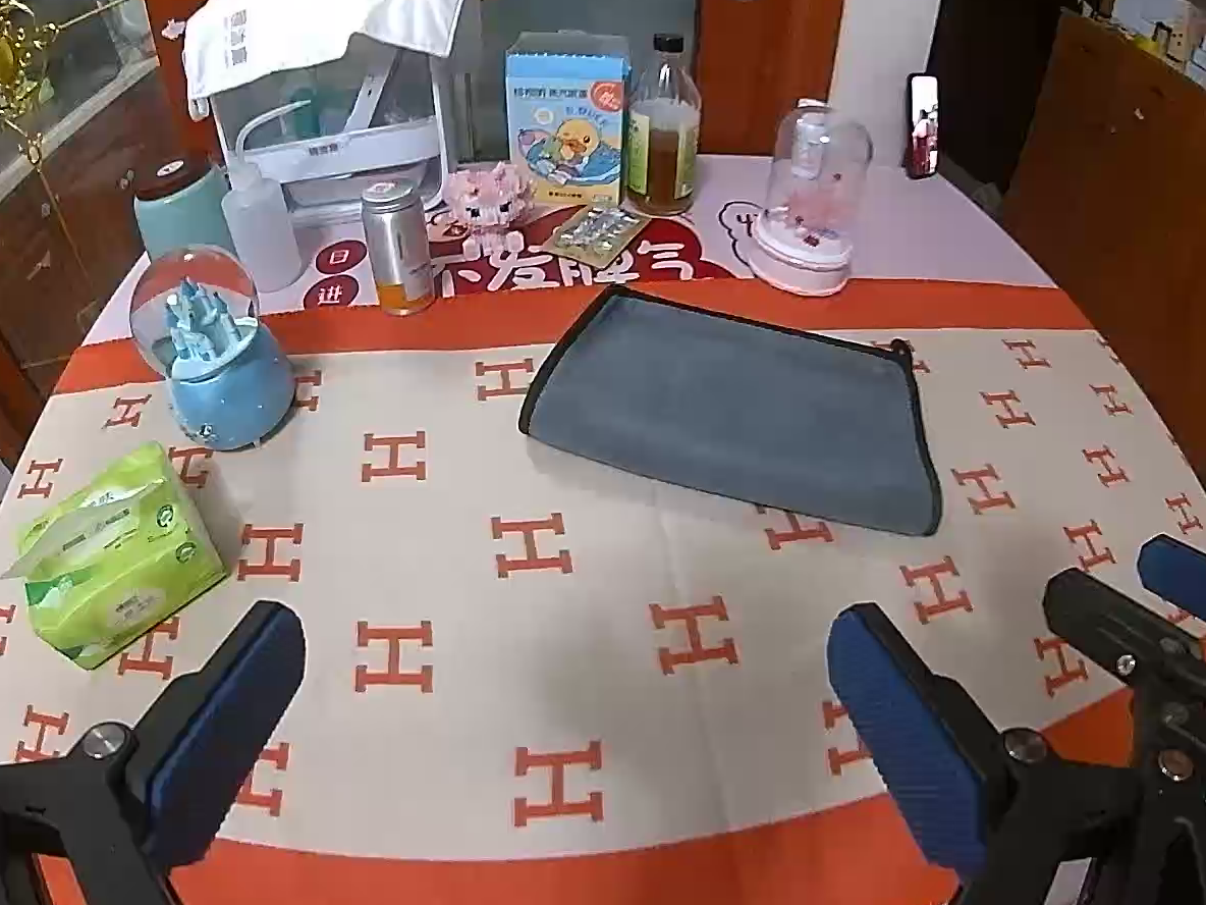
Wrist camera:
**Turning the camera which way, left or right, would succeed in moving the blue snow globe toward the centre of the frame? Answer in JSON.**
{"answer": "left"}

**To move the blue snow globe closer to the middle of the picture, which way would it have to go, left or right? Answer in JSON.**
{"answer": "right"}

